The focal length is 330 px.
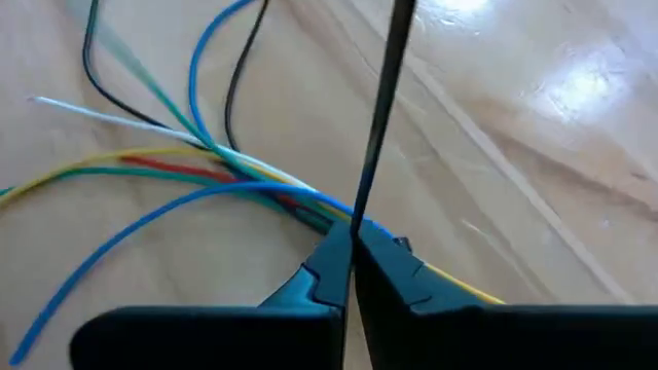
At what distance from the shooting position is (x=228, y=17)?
0.570 feet

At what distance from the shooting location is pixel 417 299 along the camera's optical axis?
0.060 metres

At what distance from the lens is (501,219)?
140 mm

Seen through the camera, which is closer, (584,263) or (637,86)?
(584,263)

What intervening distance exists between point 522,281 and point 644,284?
0.165 ft

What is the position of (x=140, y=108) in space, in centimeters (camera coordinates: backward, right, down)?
(-15.4, -8.7, -3.6)

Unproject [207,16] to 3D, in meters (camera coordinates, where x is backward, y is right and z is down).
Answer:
(-0.174, -0.063, -0.088)

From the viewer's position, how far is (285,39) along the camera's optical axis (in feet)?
0.561

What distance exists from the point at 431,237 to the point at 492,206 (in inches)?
1.24

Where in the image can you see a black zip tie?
(382,94)

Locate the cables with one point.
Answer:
(186, 165)

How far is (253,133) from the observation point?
0.153m

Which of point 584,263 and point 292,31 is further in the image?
point 292,31

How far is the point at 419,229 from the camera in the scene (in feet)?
0.449

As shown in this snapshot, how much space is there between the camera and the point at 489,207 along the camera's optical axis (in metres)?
0.141

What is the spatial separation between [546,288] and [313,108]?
12.5cm

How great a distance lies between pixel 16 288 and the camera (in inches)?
4.89

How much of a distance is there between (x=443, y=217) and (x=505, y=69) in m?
0.087
